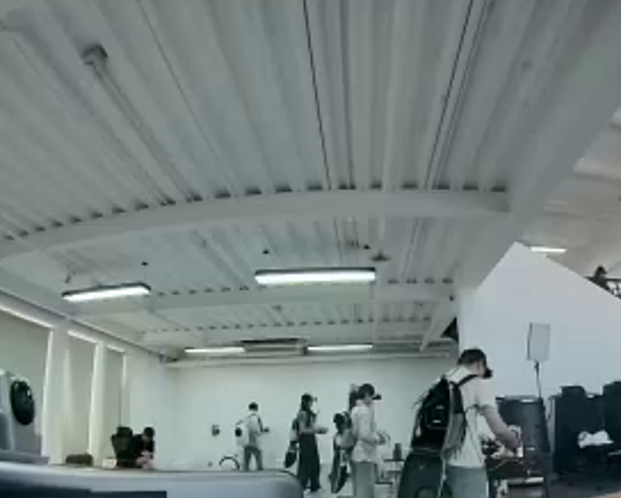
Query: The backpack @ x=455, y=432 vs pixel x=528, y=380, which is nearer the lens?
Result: backpack @ x=455, y=432
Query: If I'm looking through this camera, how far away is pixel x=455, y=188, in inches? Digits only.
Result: 106.7
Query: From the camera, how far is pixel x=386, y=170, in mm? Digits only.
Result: 2539
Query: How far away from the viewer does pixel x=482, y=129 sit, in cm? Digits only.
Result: 217.0
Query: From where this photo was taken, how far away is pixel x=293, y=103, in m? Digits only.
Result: 2.212
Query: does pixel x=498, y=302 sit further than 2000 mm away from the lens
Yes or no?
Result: Yes.
